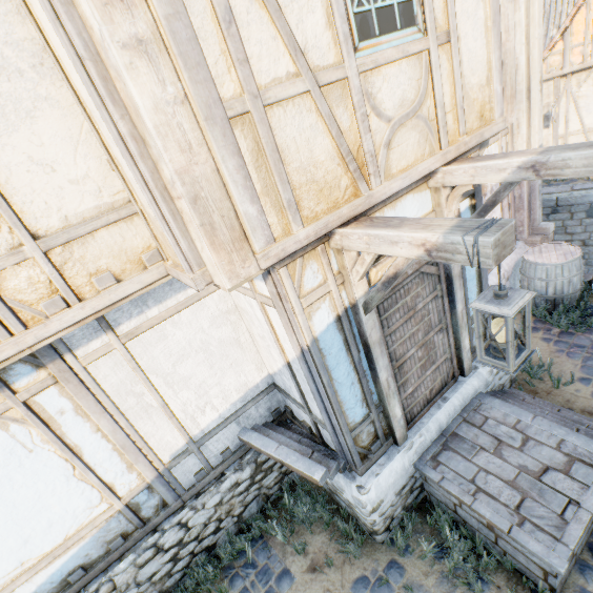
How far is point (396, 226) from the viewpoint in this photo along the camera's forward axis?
2441 millimetres

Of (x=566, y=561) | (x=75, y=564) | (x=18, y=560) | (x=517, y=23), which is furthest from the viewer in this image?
(x=517, y=23)

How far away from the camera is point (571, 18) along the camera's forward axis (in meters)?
9.73

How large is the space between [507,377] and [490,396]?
0.85 meters

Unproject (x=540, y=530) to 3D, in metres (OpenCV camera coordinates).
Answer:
(2.40, 2.30, 3.22)

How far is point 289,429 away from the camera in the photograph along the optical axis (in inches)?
194

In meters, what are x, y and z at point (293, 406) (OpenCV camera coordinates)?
(-0.04, 1.59, 4.82)

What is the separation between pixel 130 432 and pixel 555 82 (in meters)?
15.4

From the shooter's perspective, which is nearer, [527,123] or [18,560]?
[18,560]

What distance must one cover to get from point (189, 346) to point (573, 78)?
14.5 m

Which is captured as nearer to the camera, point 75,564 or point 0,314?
point 0,314

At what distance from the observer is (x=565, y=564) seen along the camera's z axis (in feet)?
9.62

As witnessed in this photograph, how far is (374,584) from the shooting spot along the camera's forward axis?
3.88m

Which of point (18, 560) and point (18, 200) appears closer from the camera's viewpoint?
point (18, 200)

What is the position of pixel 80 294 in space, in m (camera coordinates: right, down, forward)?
(-1.86, -0.01, 2.91)

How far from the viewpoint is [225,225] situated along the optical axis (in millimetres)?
2297

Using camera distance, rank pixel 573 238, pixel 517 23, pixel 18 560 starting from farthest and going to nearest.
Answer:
pixel 573 238 → pixel 517 23 → pixel 18 560

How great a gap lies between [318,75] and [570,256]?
635 cm

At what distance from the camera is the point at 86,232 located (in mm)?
2818

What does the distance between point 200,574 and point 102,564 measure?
1.25 m

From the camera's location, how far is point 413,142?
3142 millimetres

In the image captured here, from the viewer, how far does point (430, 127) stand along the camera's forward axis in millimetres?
3228

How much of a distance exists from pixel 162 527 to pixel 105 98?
4813 millimetres
